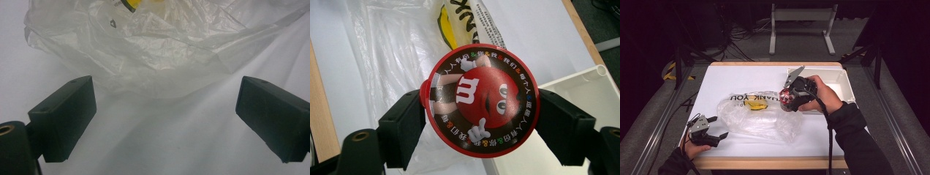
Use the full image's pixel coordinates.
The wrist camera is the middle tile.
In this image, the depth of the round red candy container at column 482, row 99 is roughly 83 millimetres.
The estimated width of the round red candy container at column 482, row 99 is 59 millimetres.
